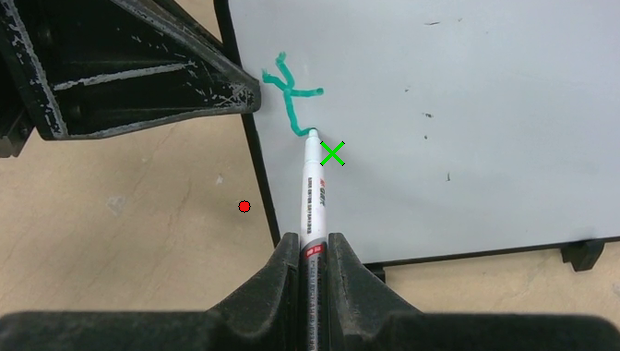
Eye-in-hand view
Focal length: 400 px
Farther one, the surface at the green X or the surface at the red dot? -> the surface at the red dot
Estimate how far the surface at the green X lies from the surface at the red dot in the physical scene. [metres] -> 0.128 m
